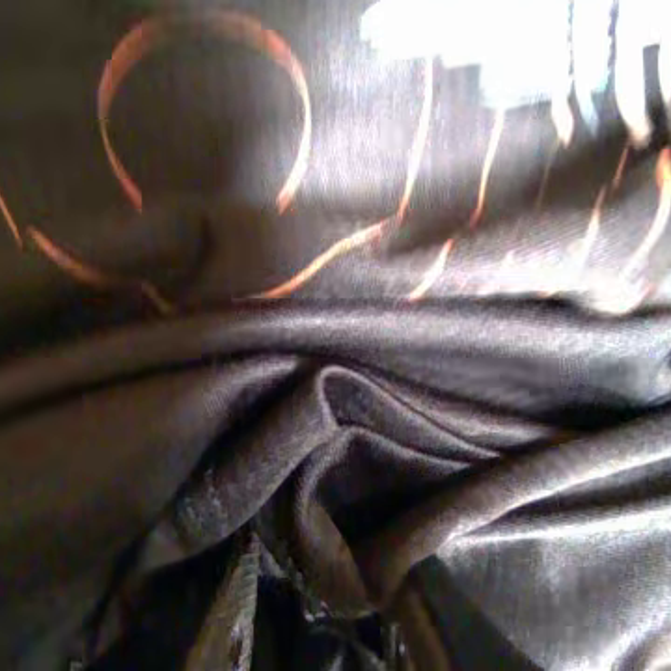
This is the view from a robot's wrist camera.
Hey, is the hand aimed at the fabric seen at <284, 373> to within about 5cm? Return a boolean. true
